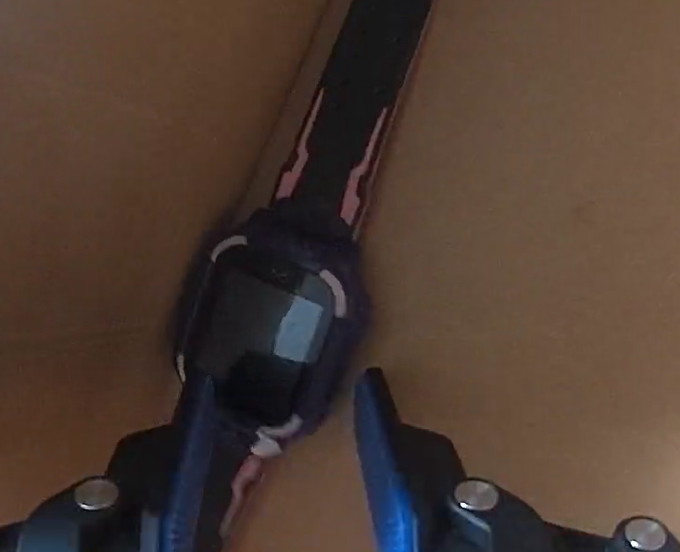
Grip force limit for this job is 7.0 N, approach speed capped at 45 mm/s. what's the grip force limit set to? 7.0 N
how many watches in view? Just one
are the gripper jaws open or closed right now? The gripper is open.
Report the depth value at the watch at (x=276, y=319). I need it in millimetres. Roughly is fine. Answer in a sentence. It's roughly 145 millimetres from the lens.
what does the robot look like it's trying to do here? It looks like it's lining up to pick up the smartwatch.
